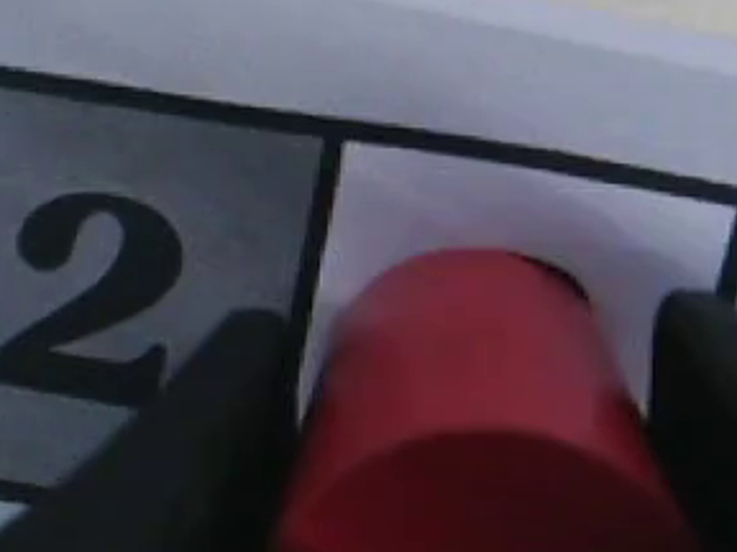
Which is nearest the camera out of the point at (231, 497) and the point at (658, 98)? the point at (231, 497)
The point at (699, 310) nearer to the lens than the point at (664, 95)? yes
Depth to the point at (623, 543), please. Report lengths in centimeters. 9.1 cm
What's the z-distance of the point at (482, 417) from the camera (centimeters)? 9.3 cm
